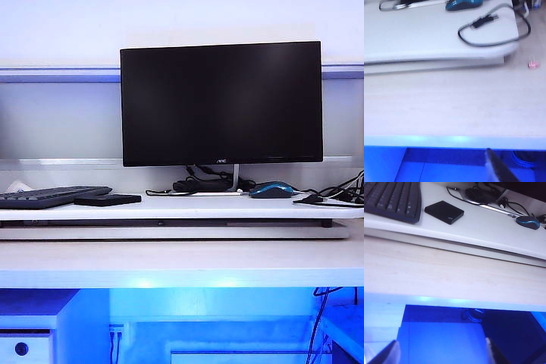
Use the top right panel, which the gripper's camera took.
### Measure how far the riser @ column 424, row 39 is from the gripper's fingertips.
approx. 38.6 cm

